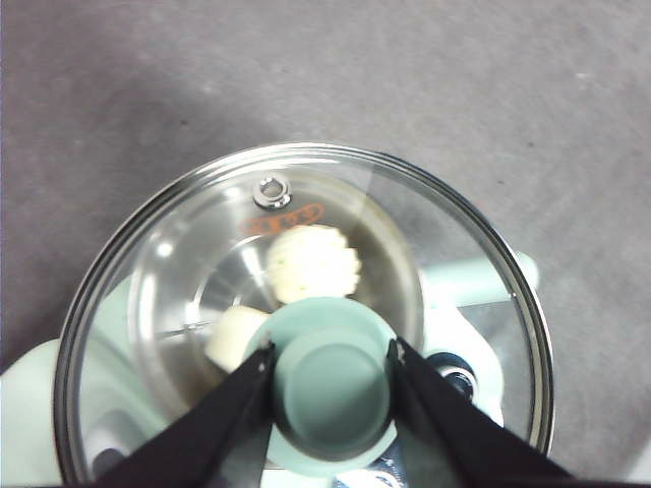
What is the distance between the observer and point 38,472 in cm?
25.6

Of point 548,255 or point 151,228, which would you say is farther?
point 548,255

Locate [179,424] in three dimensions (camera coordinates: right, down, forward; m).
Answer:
(-0.027, 0.032, 0.082)

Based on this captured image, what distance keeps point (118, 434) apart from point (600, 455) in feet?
1.24

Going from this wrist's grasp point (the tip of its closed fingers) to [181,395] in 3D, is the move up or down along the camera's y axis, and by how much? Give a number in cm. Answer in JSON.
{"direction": "down", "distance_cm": 2.9}

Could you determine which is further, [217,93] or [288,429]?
[217,93]

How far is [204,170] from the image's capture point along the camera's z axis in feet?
0.56

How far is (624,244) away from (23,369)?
490mm

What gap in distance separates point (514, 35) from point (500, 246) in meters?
0.40

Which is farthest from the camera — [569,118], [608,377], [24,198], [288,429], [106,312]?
[569,118]

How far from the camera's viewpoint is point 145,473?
7.0 centimetres

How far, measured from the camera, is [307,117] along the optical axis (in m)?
0.42

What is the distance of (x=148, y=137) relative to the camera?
395mm

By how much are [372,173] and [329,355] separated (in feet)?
0.34

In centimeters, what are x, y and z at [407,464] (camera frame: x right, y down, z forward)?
(1.6, 4.9, 10.3)

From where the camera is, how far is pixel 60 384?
0.15 meters

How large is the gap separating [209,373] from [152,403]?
0.03 m

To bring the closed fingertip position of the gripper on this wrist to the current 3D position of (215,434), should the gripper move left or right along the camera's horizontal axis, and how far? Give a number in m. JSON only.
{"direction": "left", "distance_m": 0.021}

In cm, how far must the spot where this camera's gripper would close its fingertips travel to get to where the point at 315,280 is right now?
7.8

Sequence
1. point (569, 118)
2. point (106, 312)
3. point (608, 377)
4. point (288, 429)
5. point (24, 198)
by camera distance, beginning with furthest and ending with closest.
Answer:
1. point (569, 118)
2. point (608, 377)
3. point (24, 198)
4. point (106, 312)
5. point (288, 429)

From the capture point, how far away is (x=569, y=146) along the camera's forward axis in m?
0.46

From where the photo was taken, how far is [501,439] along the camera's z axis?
2.98 inches

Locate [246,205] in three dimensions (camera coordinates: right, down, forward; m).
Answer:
(-0.035, -0.016, 0.188)

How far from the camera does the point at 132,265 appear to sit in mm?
165

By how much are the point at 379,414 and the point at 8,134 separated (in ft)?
1.35

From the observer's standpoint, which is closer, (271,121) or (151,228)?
(151,228)

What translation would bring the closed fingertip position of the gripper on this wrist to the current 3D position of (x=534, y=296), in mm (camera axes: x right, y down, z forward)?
(71, -11, 43)
